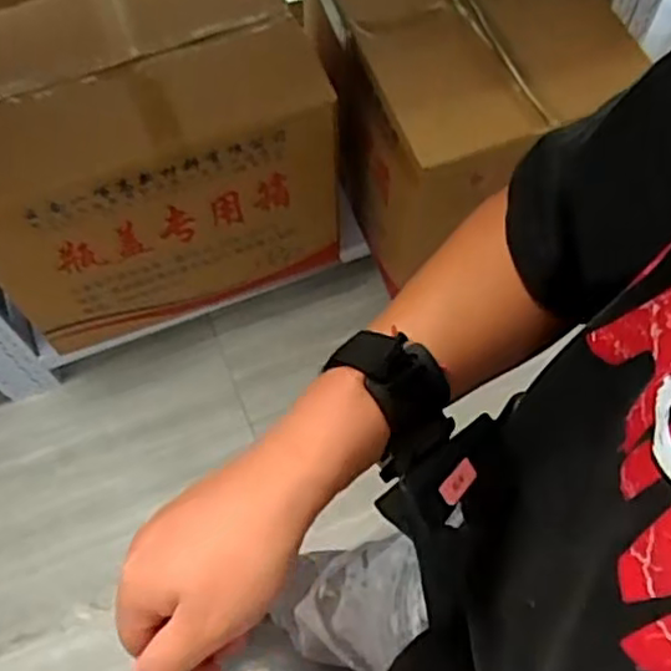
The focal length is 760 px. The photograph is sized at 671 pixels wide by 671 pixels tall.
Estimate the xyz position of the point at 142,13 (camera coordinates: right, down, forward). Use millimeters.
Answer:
(-299, -499, 1169)

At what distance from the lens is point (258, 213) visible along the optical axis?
1.27 meters

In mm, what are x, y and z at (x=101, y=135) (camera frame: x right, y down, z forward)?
(-333, -285, 1071)

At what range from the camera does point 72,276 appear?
1225 millimetres

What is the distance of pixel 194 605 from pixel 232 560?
0.93 inches

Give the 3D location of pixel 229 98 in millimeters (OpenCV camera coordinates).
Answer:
(-156, -347, 1112)

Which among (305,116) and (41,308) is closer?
(305,116)

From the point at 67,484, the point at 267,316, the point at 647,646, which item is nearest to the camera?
the point at 647,646

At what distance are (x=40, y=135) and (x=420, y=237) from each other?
0.58 metres

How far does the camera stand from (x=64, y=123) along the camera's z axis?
3.441 feet

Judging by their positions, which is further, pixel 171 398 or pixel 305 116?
pixel 171 398

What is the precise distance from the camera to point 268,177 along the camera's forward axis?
120.7cm

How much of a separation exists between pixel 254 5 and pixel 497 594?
1057 millimetres

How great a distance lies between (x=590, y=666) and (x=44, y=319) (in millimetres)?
1170

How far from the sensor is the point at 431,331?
1.215 feet

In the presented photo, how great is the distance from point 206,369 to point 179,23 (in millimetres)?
671

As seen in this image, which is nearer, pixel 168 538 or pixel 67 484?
pixel 168 538

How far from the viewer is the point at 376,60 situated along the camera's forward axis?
3.783 ft

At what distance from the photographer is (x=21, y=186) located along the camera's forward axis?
104.0cm

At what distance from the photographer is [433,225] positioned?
1183 mm

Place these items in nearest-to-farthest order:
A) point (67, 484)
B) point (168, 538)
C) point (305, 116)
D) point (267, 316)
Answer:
point (168, 538)
point (305, 116)
point (67, 484)
point (267, 316)

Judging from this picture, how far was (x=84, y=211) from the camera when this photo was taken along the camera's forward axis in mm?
1104

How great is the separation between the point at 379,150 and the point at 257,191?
0.21 m
